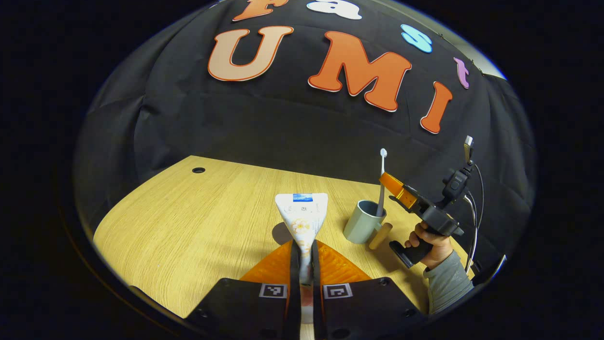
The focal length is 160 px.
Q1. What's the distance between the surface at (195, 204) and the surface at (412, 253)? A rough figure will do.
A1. 49 centimeters

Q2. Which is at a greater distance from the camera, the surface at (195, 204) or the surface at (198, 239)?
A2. the surface at (195, 204)

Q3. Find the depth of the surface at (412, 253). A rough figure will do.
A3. 17 centimeters

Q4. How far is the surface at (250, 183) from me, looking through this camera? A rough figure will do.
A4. 49 centimeters

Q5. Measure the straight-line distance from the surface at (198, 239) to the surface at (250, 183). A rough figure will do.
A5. 29 centimeters

